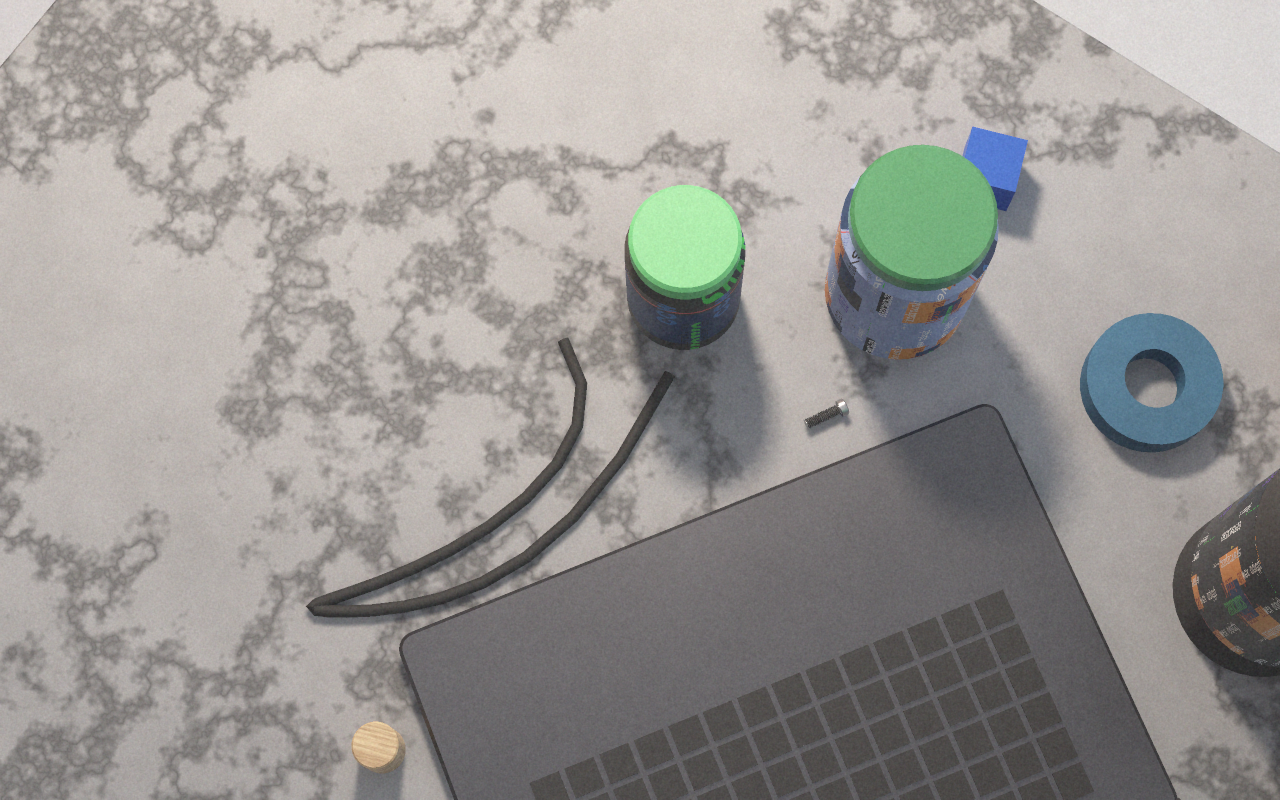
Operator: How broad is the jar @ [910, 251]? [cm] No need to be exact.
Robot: About 7 centimeters.
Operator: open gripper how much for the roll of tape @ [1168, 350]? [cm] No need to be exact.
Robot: About 8 centimeters.
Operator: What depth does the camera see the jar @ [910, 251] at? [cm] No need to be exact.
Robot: About 98 centimeters.
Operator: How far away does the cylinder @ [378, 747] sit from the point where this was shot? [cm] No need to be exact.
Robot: About 103 centimeters.
